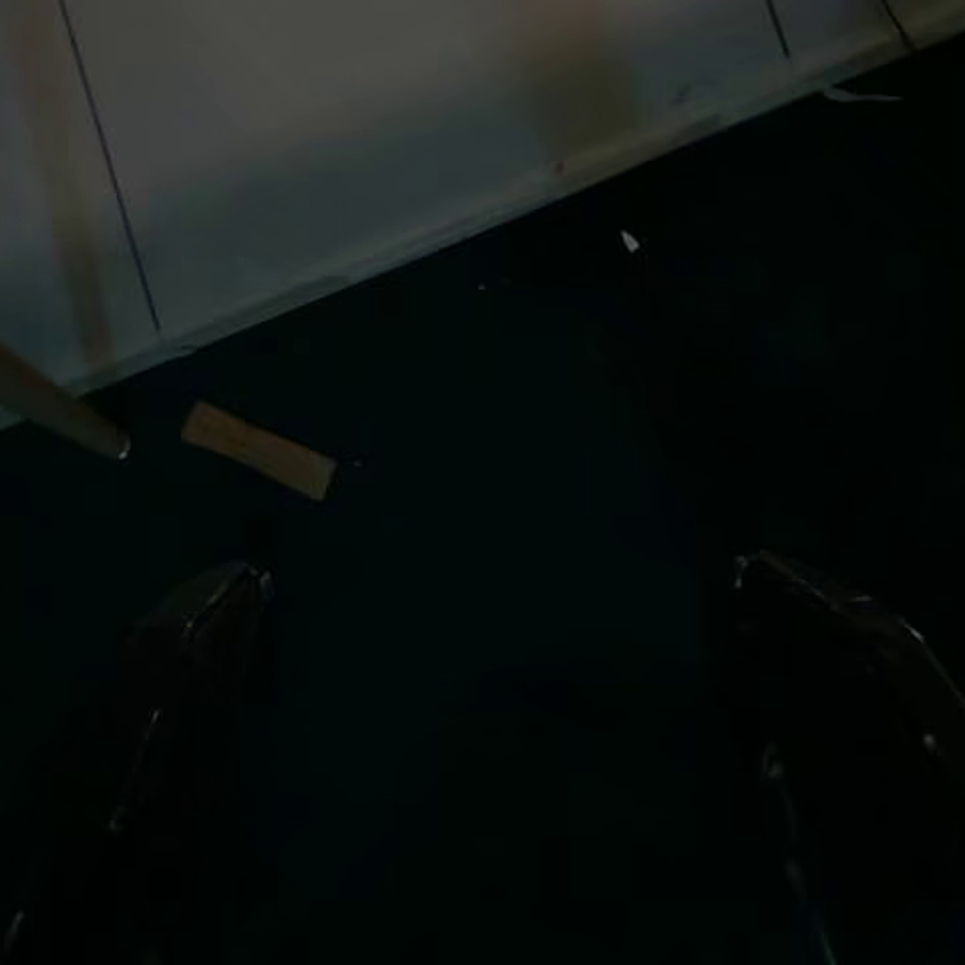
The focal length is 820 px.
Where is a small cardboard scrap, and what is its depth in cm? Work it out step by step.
Position in the image: (218, 431)
Endpoints: (189, 418), (330, 482)
Size in pixels = √((330 - 189)² + (482 - 418)²) = 155 px
Actual size ≈ 14.4 cm
Distance from the camera = focal length · actual size / size in pixels = 820 · 14.4 / 155 = 76.2 cm
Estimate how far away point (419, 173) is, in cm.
69.9
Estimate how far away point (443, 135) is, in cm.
69.5
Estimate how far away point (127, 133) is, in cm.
75.6
